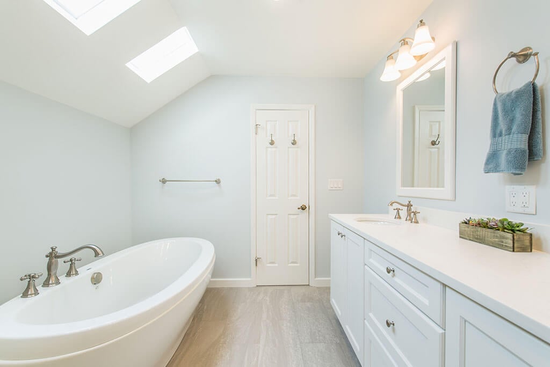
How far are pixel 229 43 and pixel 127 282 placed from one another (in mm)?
2198

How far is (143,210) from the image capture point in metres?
2.25

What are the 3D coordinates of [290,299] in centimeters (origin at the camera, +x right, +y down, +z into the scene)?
(15, 117, 205)

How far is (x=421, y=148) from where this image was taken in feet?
4.74

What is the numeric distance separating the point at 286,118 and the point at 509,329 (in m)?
2.17

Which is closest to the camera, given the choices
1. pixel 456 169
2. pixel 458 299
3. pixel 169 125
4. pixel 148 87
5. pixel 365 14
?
pixel 458 299

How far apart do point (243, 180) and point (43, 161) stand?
1.51 m

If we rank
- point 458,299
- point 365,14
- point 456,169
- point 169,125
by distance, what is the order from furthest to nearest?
point 169,125 → point 365,14 → point 456,169 → point 458,299

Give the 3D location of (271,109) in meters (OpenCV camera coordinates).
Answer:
(-0.04, -0.84, 2.29)

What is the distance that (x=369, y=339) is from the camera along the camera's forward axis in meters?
1.10

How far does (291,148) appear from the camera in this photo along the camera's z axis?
2.31m

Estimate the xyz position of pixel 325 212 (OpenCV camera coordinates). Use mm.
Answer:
(581, 329, 2320)

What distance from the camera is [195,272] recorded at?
137 centimetres

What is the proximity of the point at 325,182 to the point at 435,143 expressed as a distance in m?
1.14

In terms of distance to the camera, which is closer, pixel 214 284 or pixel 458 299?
pixel 458 299

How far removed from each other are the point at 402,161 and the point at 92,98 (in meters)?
2.54

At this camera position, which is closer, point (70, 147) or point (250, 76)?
point (70, 147)

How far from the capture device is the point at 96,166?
5.85ft

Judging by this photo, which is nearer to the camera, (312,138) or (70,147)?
(70,147)

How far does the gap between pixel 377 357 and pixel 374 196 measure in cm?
140

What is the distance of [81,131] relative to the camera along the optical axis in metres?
1.64

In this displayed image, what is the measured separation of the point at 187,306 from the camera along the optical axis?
1233 mm

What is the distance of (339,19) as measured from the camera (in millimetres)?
1504
